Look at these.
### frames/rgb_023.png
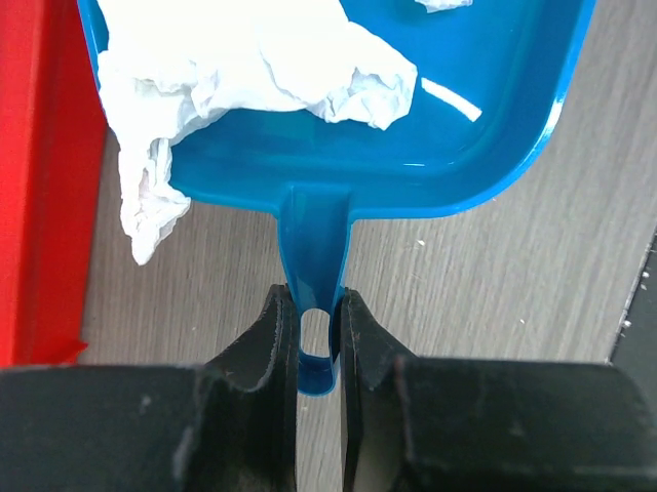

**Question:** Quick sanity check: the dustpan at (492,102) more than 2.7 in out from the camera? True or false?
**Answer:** True

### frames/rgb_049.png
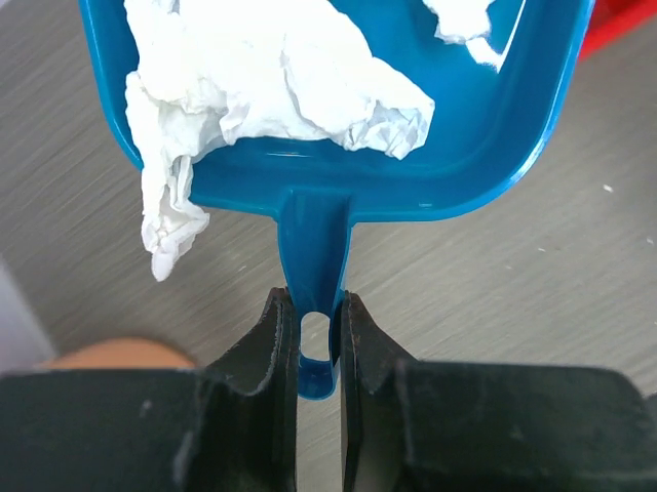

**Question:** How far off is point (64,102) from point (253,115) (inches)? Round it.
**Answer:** About 18 in.

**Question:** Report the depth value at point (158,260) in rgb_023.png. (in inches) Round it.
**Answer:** I'd say 9 in.

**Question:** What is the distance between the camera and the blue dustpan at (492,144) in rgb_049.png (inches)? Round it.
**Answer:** It's roughly 4 in from the lens.

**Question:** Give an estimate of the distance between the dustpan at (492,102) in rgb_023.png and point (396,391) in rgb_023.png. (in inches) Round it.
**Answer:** About 4 in, straight-line.

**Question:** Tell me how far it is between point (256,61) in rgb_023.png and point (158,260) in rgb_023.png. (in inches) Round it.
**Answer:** 7 in or so.

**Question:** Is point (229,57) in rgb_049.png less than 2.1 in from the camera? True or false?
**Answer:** False

